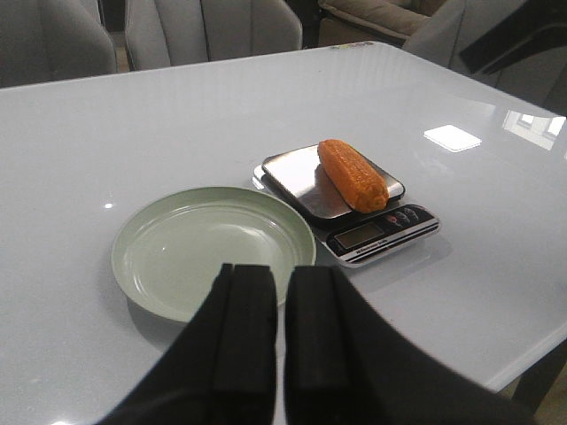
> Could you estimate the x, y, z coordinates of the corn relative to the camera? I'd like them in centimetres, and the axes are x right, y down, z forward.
(7.9, -0.9, 45.6)
